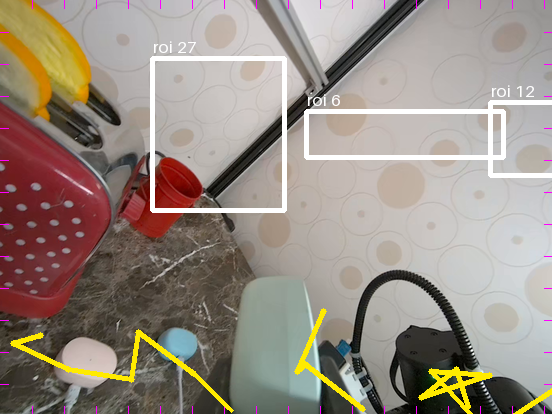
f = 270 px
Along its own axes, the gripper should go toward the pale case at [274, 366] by 0.1 cm to the right and 1.6 cm up.
